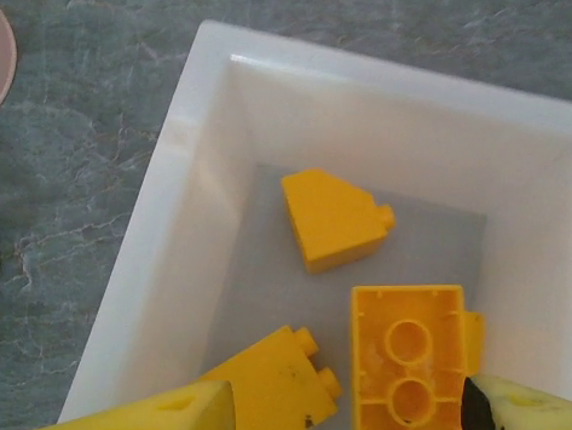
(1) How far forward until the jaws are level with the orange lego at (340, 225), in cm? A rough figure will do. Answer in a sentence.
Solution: The fingertips would come level with the orange lego at (340, 225) after a forward move of 8 centimetres.
